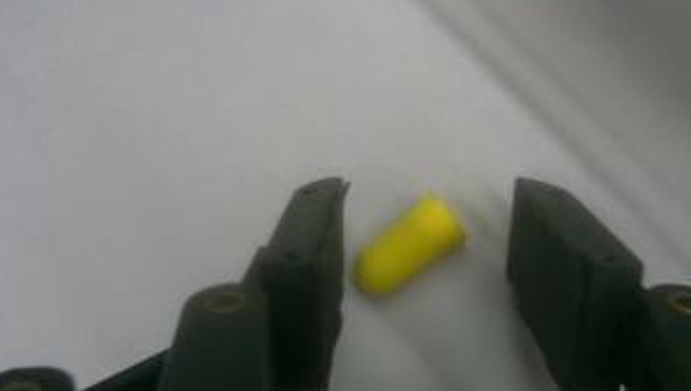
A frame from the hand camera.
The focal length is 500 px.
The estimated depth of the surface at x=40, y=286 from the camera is 13 centimeters.
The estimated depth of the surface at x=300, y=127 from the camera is 13 centimeters.
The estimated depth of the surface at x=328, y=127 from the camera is 12 centimeters.
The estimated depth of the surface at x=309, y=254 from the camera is 7 centimeters.
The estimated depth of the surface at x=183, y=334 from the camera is 6 centimeters.
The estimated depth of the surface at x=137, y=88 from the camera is 14 centimeters.
